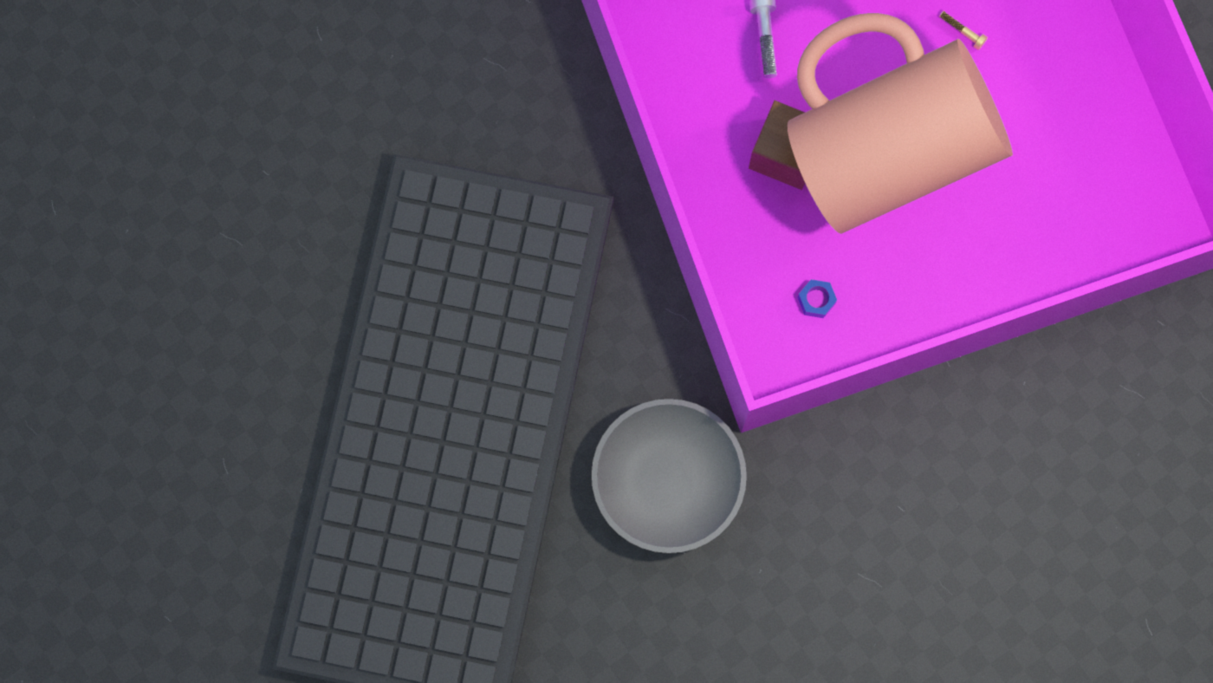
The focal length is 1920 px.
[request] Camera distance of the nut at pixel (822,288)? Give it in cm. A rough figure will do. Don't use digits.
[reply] one hundred ten centimetres
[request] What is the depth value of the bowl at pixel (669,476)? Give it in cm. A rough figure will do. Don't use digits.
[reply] one hundred eight centimetres
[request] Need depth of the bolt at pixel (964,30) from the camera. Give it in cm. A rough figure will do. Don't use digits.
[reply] one hundred thirteen centimetres
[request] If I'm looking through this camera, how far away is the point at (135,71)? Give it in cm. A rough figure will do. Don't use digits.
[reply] one hundred fourteen centimetres
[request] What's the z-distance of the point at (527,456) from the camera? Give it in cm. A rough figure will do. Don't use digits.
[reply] one hundred seven centimetres
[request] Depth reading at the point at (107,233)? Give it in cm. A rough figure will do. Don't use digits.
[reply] one hundred twelve centimetres
